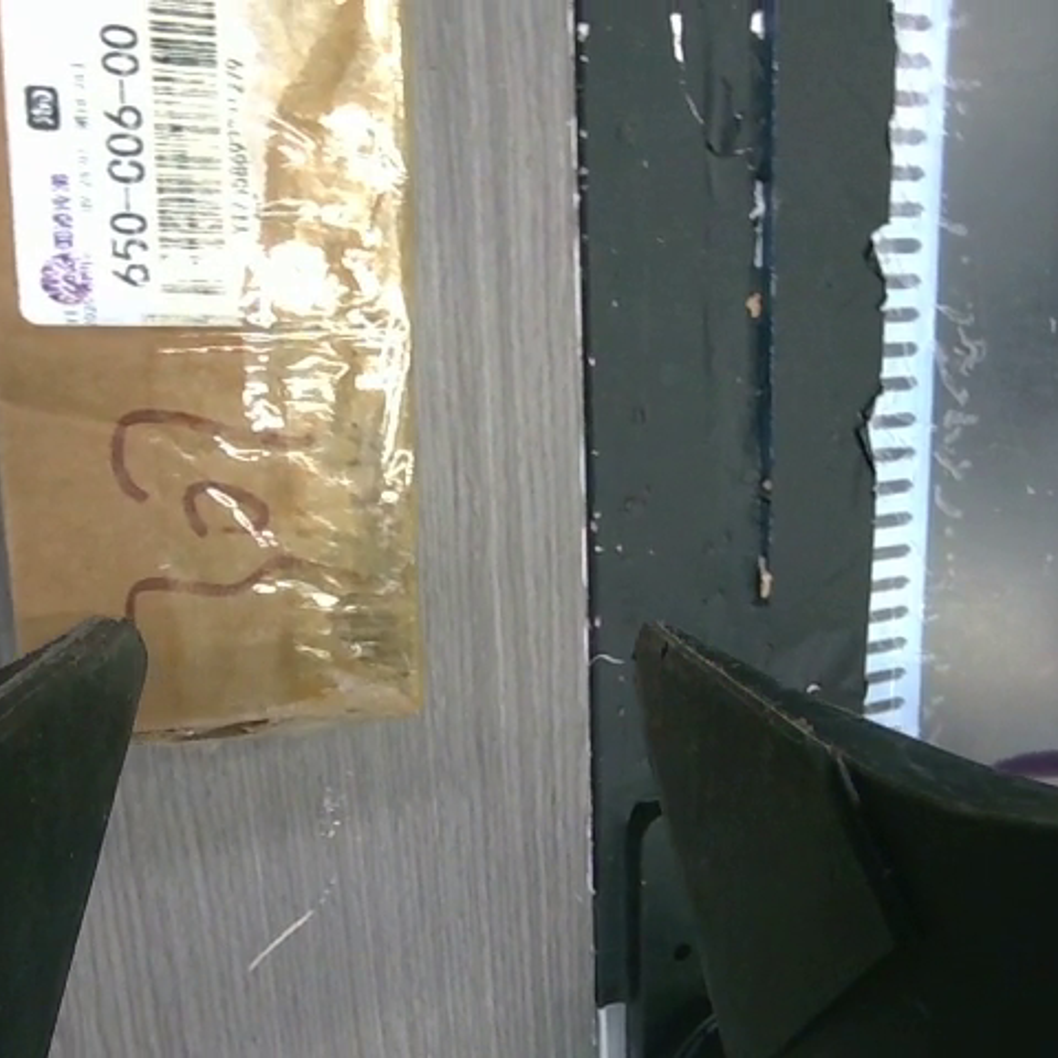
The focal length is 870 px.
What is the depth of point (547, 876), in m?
0.27
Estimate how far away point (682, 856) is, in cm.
12.7
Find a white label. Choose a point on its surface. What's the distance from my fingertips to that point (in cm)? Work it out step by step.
Where the fingertips would meet: pixel (383, 640), depth ≈ 14.9 cm
White label: pixel (124, 89), depth ≈ 14.0 cm
Ahead = object depth − fingertip depth = 14.0 − 14.9 = -0.9 cm
Right of the fingertips ≈ -4.2 cm
Down from the fingertips ≈ -9.1 cm
Distance = √(ahead² + right² + down²) = √((-0.9)² + (-4.2)² + (-9.1)²) = 10.1 cm
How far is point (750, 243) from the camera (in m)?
0.26
